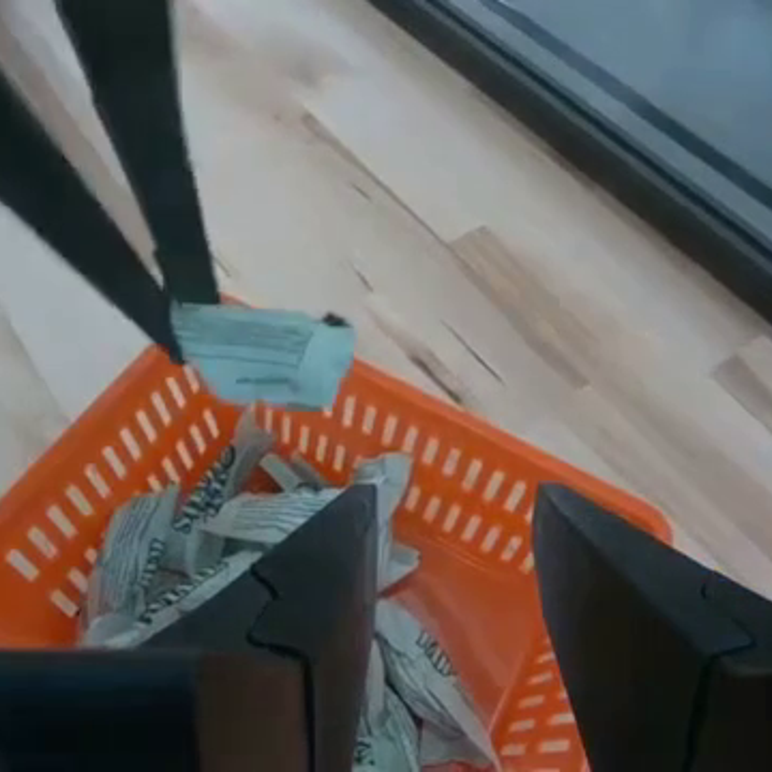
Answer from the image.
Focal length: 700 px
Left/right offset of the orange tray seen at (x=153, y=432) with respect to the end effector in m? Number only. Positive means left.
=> +0.081
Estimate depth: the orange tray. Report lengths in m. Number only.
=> 0.207
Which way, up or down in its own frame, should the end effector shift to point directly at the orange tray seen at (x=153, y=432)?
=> down
